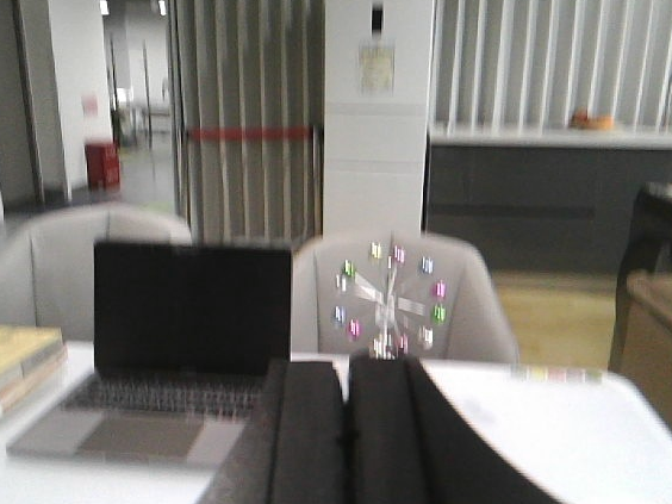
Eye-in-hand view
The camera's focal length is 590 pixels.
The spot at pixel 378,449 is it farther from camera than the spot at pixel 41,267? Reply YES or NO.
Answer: NO
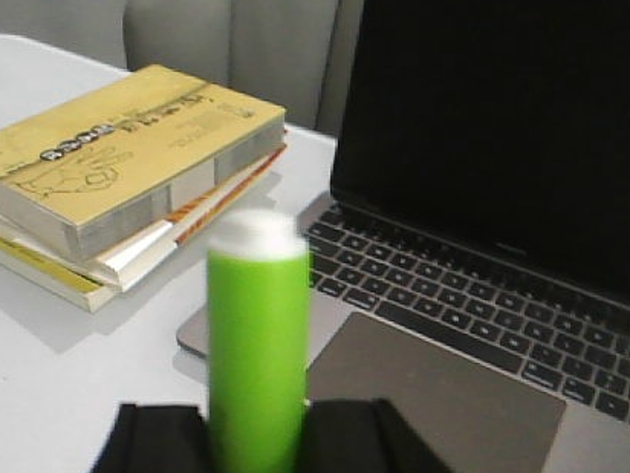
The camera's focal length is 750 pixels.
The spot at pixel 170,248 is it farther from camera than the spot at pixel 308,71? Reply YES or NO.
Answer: NO
